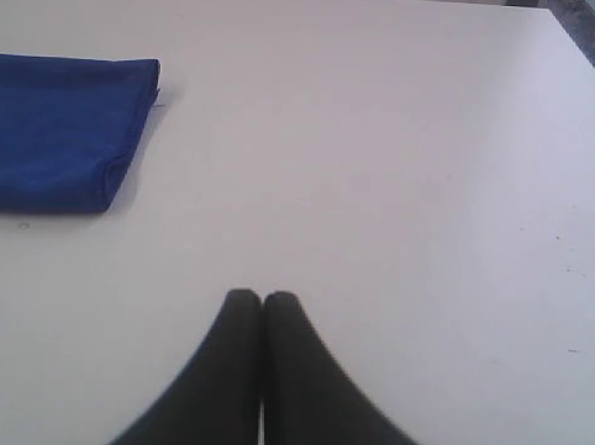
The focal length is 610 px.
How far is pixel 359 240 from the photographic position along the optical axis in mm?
374

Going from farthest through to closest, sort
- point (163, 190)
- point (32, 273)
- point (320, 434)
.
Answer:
point (163, 190) → point (32, 273) → point (320, 434)

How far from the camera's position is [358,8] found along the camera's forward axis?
659mm

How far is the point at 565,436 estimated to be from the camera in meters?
0.288

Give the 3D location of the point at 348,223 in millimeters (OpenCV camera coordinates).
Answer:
(32, 1, 385)

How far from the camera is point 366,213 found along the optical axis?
39.4 cm

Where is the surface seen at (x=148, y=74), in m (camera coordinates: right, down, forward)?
(-0.117, -0.116, 0.466)

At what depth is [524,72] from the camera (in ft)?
1.852

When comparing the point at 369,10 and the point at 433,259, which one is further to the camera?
the point at 369,10

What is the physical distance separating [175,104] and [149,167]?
8.6 cm

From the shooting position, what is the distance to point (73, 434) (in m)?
0.266

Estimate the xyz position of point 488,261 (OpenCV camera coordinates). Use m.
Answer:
(0.111, 0.023, 0.369)

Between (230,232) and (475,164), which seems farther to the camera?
(475,164)

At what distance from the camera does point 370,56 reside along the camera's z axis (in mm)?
569

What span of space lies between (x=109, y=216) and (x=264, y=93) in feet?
0.621

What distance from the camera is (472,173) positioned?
1.437 feet

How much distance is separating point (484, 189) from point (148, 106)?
253mm

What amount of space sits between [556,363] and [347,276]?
0.364 feet

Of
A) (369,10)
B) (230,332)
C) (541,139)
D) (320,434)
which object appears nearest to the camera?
(320,434)

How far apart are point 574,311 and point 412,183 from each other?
12.8 centimetres

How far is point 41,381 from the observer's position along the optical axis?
0.930 ft

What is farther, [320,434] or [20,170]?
[20,170]

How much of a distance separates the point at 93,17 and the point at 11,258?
1.120ft
